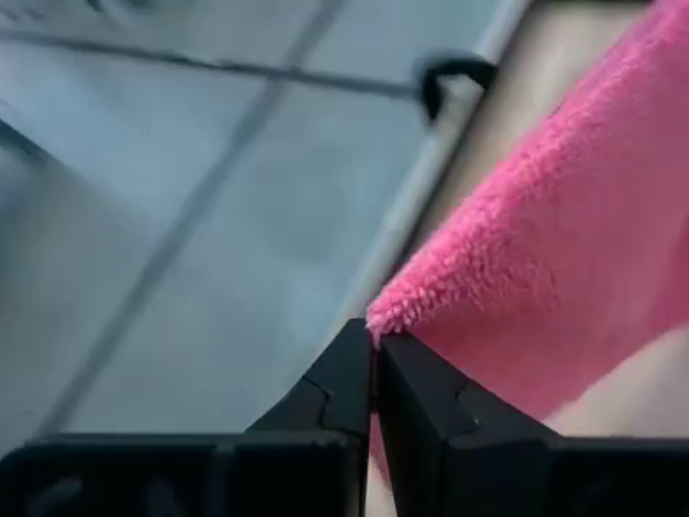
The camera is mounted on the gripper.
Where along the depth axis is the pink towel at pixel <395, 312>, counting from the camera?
10.1 cm
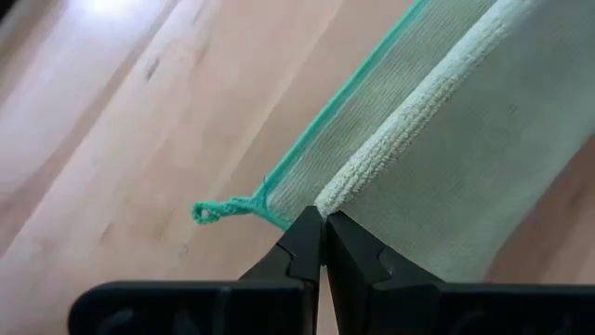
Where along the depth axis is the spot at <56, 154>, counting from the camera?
17.1 cm
